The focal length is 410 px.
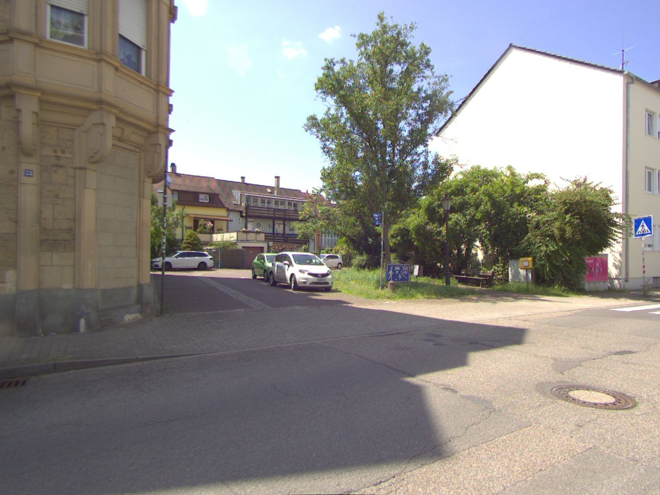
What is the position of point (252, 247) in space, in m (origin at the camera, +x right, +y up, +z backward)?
(-7.45, 0.01, -38.99)

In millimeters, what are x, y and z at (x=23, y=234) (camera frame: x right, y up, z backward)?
(-5363, 209, -7192)

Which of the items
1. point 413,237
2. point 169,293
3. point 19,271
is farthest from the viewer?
point 413,237

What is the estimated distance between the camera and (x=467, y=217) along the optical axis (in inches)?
812

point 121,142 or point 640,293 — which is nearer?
point 121,142

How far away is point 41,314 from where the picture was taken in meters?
7.34

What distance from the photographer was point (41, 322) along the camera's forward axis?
24.1ft

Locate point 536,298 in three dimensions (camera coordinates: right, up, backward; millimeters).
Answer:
(7045, -1682, -13721)

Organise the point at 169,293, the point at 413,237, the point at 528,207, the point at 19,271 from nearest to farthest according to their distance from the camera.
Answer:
the point at 19,271 < the point at 169,293 < the point at 528,207 < the point at 413,237

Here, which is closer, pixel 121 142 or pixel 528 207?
pixel 121 142

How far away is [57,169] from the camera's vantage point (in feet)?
24.6

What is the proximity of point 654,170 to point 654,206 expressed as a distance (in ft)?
6.63

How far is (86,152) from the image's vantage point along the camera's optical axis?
7.59m

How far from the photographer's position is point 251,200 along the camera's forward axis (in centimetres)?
4810

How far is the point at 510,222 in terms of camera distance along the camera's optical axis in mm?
18558

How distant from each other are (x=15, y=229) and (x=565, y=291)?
1747 centimetres

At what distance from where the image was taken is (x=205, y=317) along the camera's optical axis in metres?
9.09

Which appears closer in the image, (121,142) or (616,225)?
(121,142)

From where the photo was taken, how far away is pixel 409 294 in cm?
1423

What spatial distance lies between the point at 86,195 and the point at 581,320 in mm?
10803

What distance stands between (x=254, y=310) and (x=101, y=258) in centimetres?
353

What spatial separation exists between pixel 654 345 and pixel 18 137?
36.6 ft

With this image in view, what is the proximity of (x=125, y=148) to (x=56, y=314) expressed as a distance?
345 centimetres
